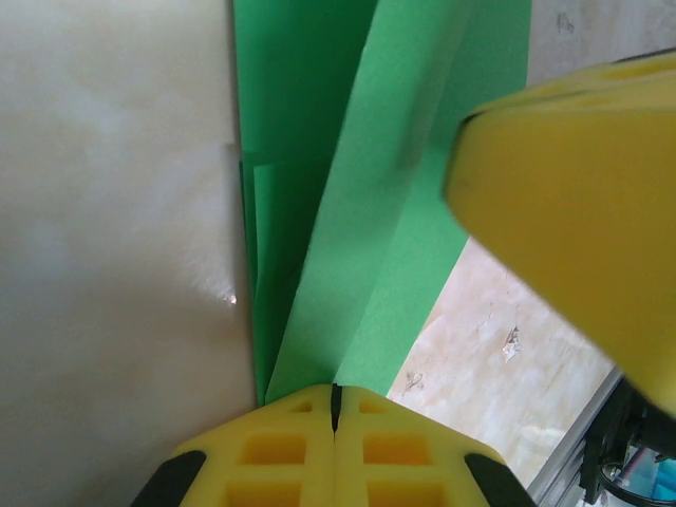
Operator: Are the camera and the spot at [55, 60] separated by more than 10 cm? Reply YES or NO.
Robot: NO.
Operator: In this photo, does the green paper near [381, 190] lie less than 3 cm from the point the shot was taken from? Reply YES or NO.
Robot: NO.
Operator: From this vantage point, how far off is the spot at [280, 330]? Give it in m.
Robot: 0.080 m.
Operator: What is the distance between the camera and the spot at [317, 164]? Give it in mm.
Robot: 75 mm.
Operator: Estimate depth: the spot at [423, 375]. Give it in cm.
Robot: 12.2 cm.
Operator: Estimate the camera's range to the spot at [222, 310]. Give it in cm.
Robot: 7.2 cm.
